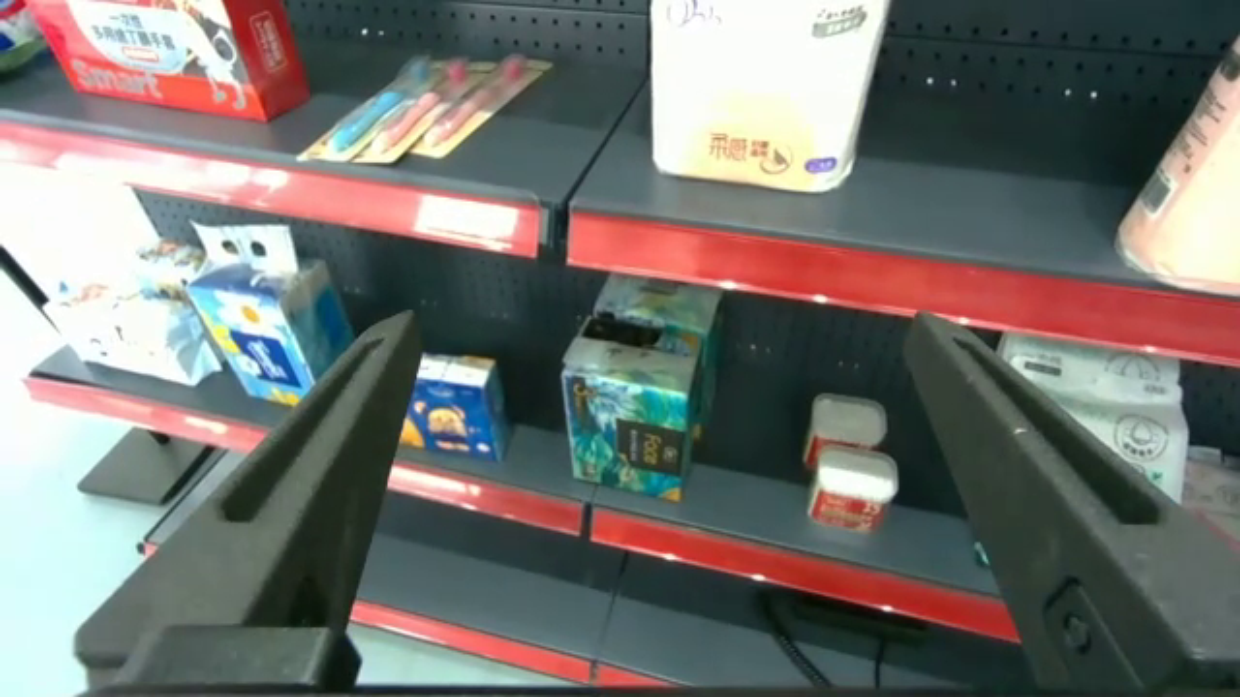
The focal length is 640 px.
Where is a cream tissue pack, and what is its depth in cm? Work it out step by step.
Position in the image: (760, 64)
Edges: (653, 95), (865, 95)
Size in the image = 865 − 653 = 212 px
True size ≈ 15.1 cm
Depth = focal length × true size ÷ size in the image = 640 × 15.1 ÷ 212 = 45.6 cm
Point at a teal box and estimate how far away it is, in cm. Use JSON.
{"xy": [274, 312], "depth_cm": 70.9}
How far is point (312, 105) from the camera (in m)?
0.605
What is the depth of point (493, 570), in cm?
102.9
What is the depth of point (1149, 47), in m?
0.552
